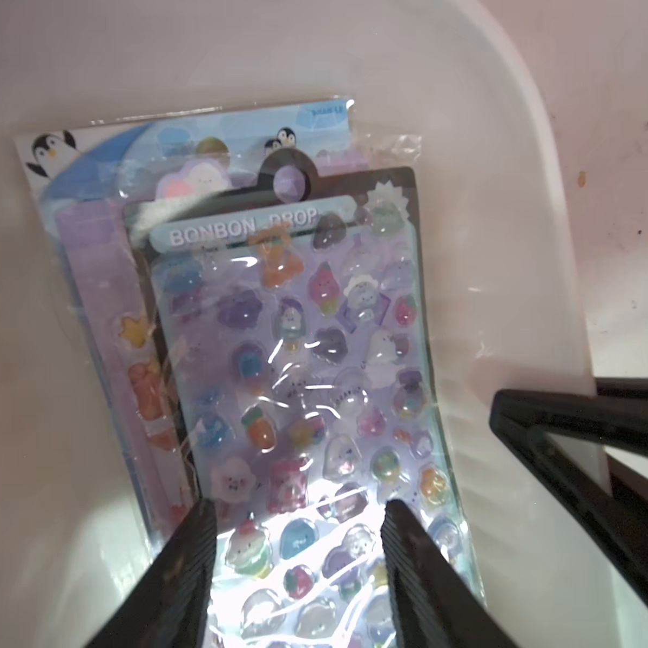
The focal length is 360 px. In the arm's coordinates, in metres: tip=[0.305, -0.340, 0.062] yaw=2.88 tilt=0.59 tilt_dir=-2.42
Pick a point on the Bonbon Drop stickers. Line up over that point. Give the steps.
Bonbon Drop stickers: pixel (298, 365)
Going straight down, the gripper lands at: (264, 477)
Gap right in the picture ~ 0.010 m
Gap up in the picture ~ 0.036 m
Picture right, in the arm's axes = (cos(yaw), sin(yaw)) = (cos(2.88), sin(2.88)) = (-0.966, 0.259)
Picture up, in the arm's axes = (-sin(yaw), cos(yaw)) = (-0.259, -0.966)
Move = gap right * picture right + gap up * picture up = 0.010 * (-0.966, 0.259) + 0.036 * (-0.259, -0.966) = (-0.019, -0.032) m
New position = tip + move = (0.305, -0.340) + (-0.019, -0.032) = (0.286, -0.372) m
Distance to move = sqrt((-0.019)**2 + (-0.032)**2) = 0.037 m
Lined up before the move (within 0.02 m)? 0.037 >= 0.02, so no
